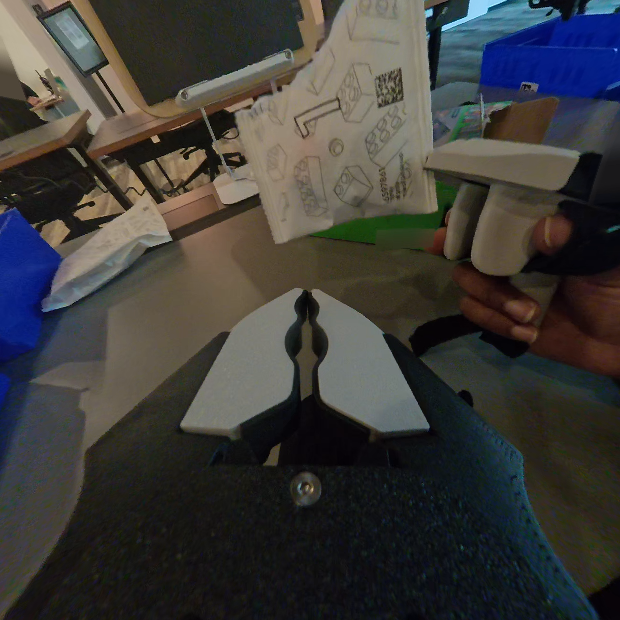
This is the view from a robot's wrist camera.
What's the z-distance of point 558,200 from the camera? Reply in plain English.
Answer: The camera is separated from point 558,200 by 11.7 centimeters.
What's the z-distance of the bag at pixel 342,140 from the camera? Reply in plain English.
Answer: The camera is separated from the bag at pixel 342,140 by 12.0 centimeters.
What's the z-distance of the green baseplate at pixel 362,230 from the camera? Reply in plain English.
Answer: The camera is separated from the green baseplate at pixel 362,230 by 34.3 centimeters.
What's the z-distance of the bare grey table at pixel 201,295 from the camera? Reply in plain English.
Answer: The camera is separated from the bare grey table at pixel 201,295 by 36.9 centimeters.
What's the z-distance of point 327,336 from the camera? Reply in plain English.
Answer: The camera is separated from point 327,336 by 9.4 centimeters.
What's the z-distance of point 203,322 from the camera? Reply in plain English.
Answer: The camera is separated from point 203,322 by 33.4 centimeters.
